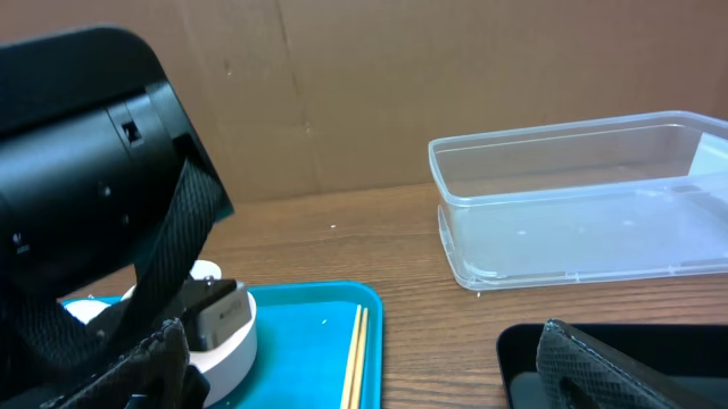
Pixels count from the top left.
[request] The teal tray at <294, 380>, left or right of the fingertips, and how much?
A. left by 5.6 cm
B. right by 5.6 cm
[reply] A. left by 5.6 cm
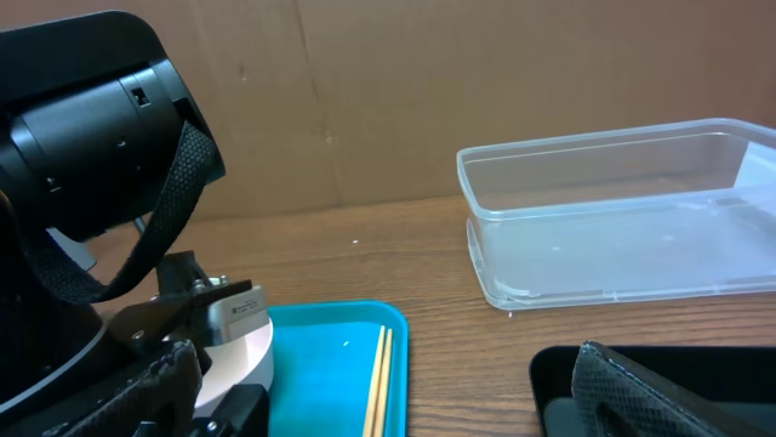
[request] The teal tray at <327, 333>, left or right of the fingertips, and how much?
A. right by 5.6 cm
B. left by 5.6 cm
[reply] B. left by 5.6 cm
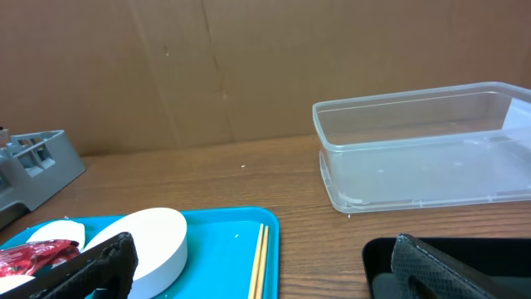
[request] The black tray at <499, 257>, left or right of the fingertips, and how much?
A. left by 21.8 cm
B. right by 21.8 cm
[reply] B. right by 21.8 cm
